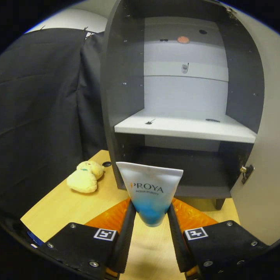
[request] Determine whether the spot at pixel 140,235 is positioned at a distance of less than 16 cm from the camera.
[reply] No.
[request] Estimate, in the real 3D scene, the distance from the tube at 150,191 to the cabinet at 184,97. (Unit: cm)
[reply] Approx. 46.6 cm.
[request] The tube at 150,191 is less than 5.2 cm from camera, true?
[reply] No.
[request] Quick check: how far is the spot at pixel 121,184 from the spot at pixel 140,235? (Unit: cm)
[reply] Approx. 19.4 cm.
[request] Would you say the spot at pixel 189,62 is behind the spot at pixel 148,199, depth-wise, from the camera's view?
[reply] Yes.
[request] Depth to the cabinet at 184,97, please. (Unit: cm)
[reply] Approx. 45.6 cm.
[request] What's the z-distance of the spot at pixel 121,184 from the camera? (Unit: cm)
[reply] Approx. 33.6 cm.
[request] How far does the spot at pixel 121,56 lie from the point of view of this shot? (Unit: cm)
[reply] Approx. 25.8 cm.
